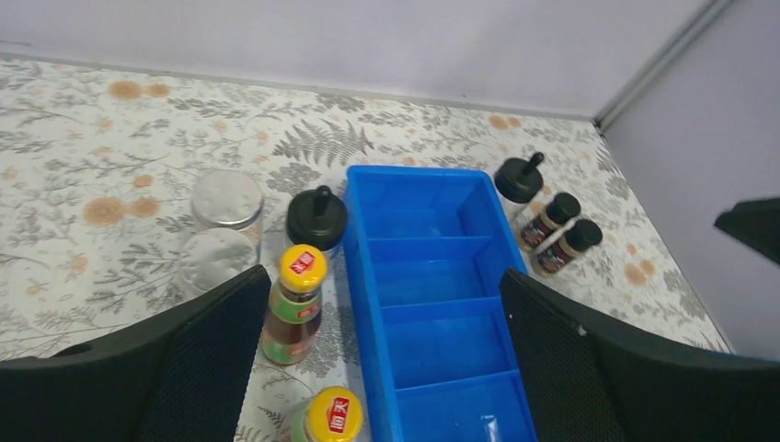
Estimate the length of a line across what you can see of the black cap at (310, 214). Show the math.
Physical span ≈ 5.9 cm
Endpoints: (288, 209), (346, 223)
Span in the image = √((346 - 288)² + (223 - 209)²) = 60 px
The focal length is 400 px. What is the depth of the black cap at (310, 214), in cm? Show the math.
Distance = focal length · physical span / span in the image = 400 · 5.9 / 60 = 39.3 cm
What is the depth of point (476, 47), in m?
0.671
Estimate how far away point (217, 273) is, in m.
0.294
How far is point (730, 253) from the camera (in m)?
0.669
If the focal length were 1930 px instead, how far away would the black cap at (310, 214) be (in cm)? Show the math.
Distance = focal length · physical span / span in the image = 1930 · 5.9 / 60 = 189.8 cm
